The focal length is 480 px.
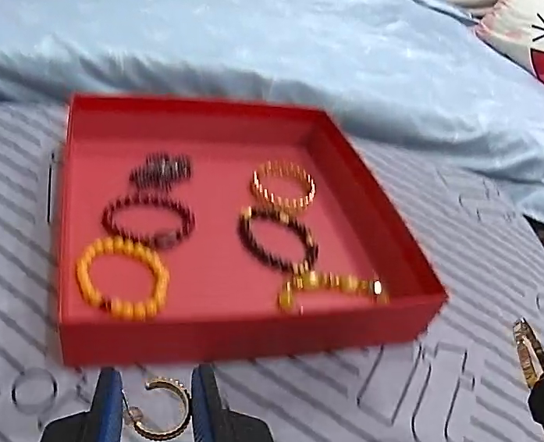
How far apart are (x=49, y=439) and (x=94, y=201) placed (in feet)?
0.955

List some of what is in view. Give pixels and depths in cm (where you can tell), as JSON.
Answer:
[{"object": "light blue blanket", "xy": [232, 12], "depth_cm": 68.4}, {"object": "small gold open ring", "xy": [164, 409]}, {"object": "red tray", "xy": [232, 340], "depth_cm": 26.0}]

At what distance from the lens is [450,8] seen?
1.190 metres

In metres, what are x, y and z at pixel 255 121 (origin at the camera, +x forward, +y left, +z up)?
(0.448, 0.013, 0.094)

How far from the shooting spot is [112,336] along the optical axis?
22.9 cm

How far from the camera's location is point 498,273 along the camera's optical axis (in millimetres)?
424

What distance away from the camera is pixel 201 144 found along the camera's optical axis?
0.443m

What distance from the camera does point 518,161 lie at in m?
0.649

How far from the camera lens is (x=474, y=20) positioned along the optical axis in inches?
46.47

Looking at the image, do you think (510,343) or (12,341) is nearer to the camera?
(12,341)

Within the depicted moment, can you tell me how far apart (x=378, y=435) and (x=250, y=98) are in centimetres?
39.0

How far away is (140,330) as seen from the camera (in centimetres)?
23.2

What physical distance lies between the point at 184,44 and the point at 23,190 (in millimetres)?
287

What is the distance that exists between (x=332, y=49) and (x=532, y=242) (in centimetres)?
37.6

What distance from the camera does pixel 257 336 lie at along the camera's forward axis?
26.5 centimetres

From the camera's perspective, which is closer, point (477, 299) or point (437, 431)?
point (437, 431)

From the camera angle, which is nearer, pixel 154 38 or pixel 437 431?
pixel 437 431

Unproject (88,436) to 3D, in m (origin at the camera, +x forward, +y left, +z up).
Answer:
(0.082, 0.034, -0.042)
